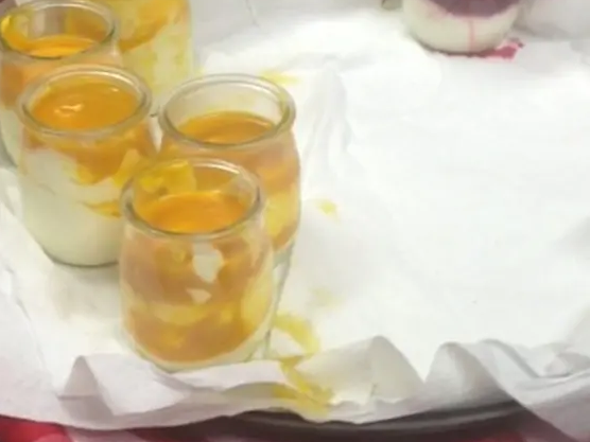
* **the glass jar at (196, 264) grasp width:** 7 centimeters
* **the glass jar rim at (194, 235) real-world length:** 6 centimeters
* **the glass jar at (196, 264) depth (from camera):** 80 centimeters
